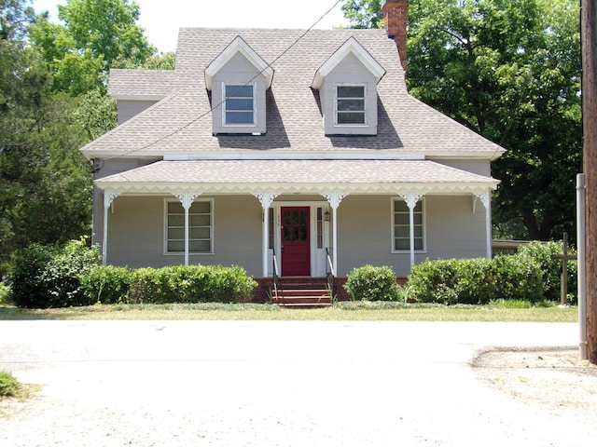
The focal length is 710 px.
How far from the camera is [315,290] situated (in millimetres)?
18859

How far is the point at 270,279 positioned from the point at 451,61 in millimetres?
15140

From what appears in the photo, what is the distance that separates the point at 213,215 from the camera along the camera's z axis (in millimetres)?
20641

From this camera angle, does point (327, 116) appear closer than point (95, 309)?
No

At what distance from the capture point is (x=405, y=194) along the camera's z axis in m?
18.8

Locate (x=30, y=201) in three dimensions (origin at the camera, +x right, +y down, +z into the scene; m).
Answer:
(-9.09, -0.74, 24.17)

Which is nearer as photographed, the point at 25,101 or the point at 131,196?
the point at 25,101

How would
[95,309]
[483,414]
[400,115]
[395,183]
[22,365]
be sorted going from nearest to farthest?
[483,414]
[22,365]
[95,309]
[395,183]
[400,115]

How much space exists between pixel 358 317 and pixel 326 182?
16.5 feet

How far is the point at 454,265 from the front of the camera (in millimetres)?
17250

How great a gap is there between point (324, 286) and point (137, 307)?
5432 mm

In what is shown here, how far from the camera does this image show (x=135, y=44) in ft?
173

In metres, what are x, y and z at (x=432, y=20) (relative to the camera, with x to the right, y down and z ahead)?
(5.59, -8.48, 29.80)

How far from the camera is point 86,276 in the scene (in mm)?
16812

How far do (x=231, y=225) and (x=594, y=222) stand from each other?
1312 centimetres

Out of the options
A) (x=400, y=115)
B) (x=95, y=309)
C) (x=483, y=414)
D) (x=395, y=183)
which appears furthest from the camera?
(x=400, y=115)

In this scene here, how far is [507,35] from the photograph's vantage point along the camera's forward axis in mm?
29625

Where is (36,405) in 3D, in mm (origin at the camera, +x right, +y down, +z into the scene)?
(-2389, 1665, 6512)

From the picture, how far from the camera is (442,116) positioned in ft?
73.7

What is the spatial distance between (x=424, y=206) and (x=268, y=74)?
6140 millimetres

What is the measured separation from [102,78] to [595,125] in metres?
41.3

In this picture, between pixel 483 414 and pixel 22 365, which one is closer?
pixel 483 414

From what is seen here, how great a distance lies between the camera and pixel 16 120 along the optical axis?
77.4ft
